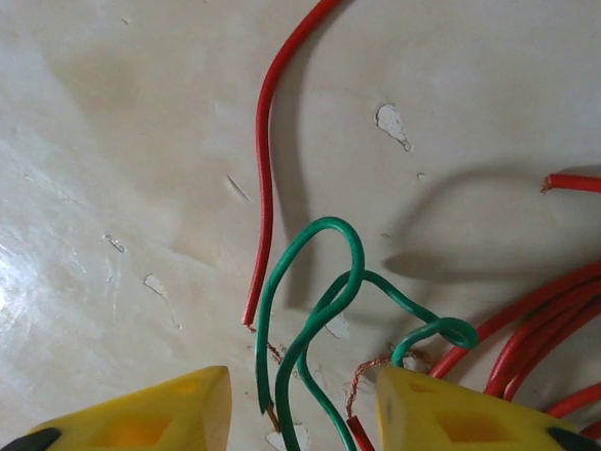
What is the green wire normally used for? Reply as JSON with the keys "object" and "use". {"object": "green wire", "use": "carrying electric current in a circuit"}
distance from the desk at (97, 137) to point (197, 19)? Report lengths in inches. That's roughly 1.7 inches.
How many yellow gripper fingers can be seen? There are two yellow gripper fingers.
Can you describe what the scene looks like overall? Red and green insulated wires lie on a pale, glossy surface with chips and scratches in it. Some of the wires have bare copper strands showing at their ends. Two yellow gripper fingers reach in from the bottom corners of the view.
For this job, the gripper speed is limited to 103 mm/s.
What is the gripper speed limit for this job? 103 mm/s
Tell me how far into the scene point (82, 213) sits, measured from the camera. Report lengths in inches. Point (82, 213) sits about 4.7 inches away.
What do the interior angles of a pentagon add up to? 540 degrees
